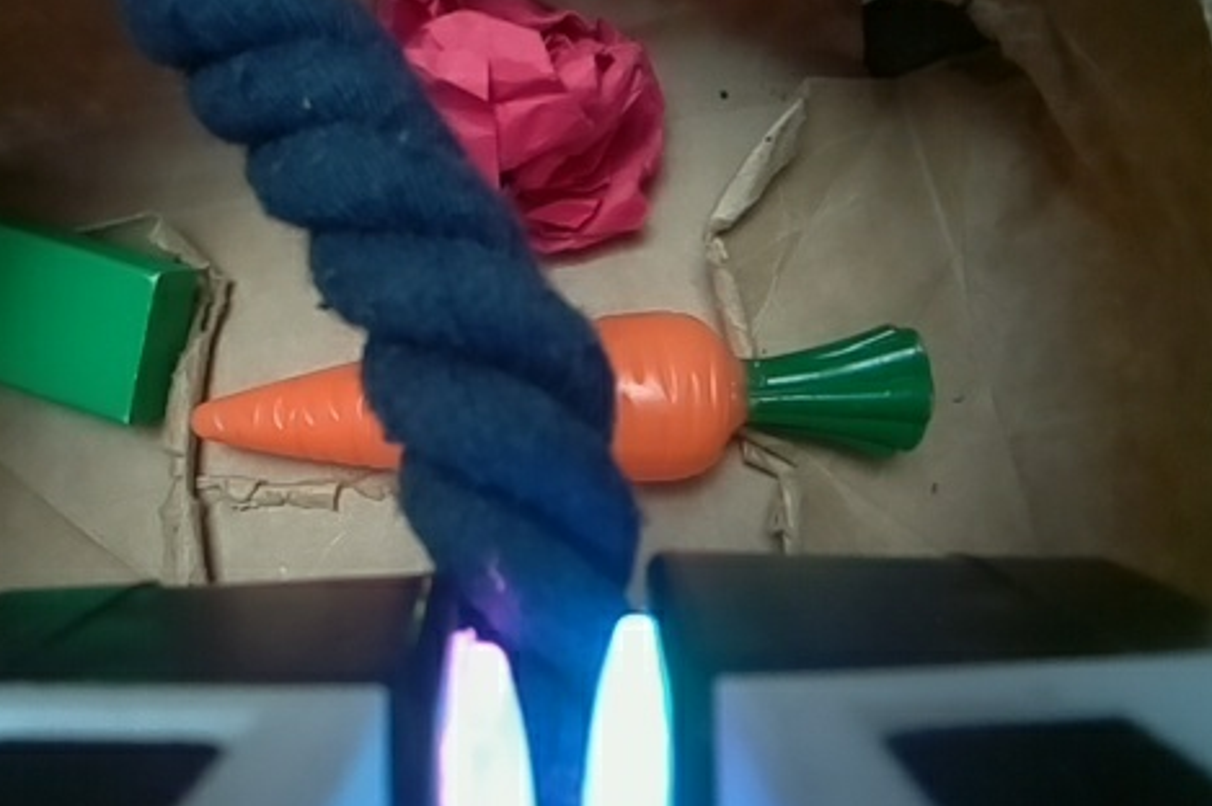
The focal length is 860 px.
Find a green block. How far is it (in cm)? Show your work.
Location: (71, 319)
Opposite edges: (5, 383), (42, 230)
Size in the image = √((42 - 5)² + (383 - 230)²) = 157 px
Real size ≈ 2.9 cm
Depth = focal length × real size / size in the image = 860 × 2.9 / 157 = 15.9 cm
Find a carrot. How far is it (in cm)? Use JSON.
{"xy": [861, 391], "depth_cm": 14.2}
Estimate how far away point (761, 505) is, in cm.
15.8
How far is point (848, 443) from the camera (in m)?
0.149
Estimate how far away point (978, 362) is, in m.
0.162
